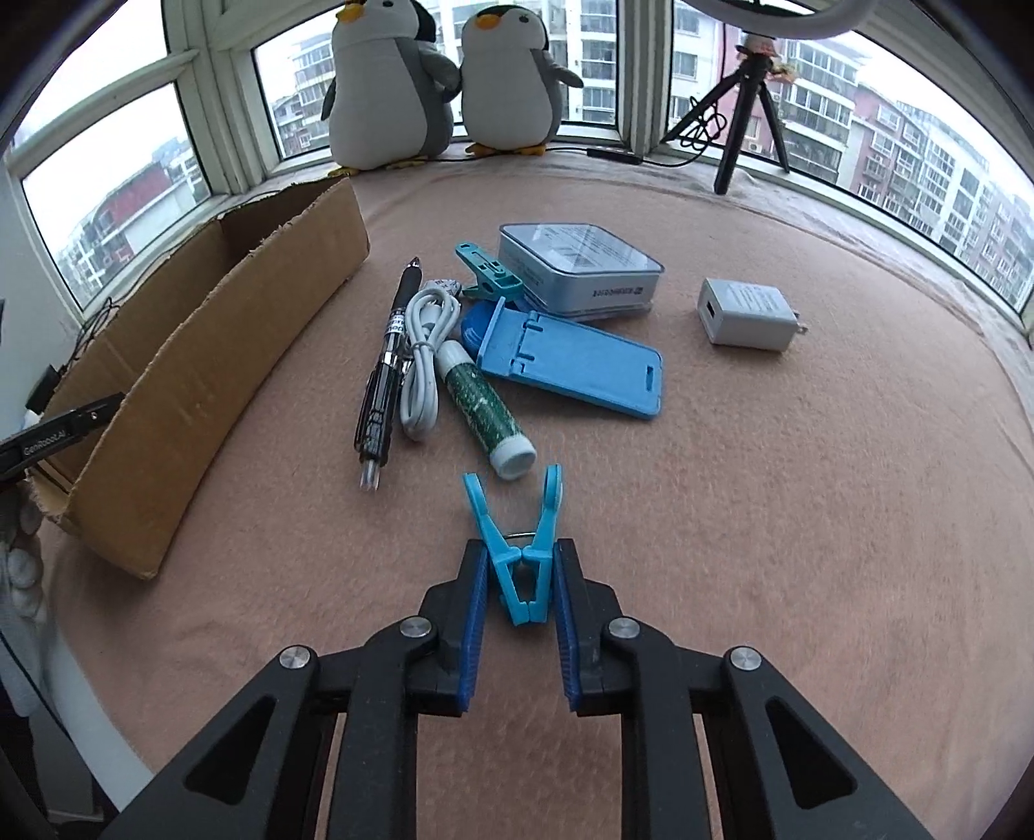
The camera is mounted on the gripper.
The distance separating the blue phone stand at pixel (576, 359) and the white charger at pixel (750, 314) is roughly 9.4 cm.
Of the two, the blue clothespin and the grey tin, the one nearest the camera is the blue clothespin.
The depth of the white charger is 16.4 cm.
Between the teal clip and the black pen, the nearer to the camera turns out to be the black pen.
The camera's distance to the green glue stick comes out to 14.5 cm.
